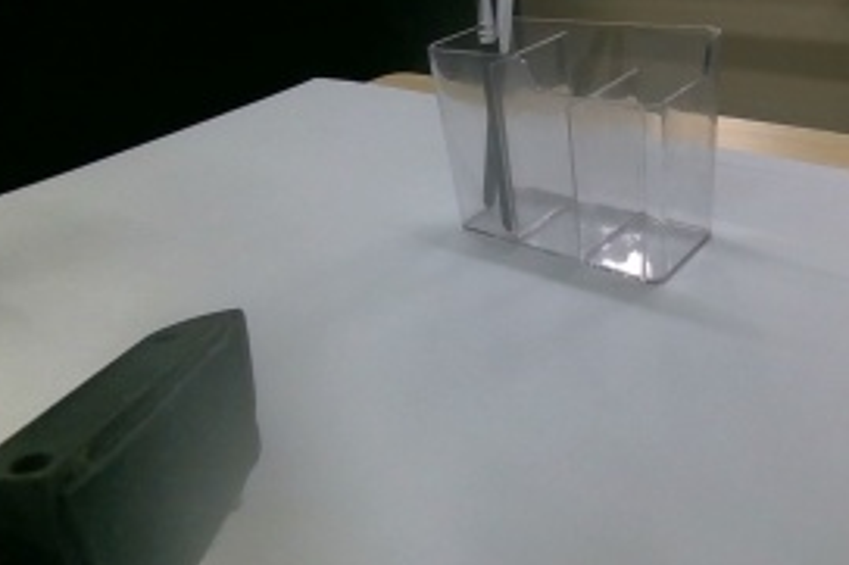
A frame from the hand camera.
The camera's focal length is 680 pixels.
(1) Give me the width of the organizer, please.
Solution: ~5.1 in
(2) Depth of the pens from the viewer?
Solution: ~12.2 in
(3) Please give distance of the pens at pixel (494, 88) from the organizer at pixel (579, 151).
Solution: ~2.0 in
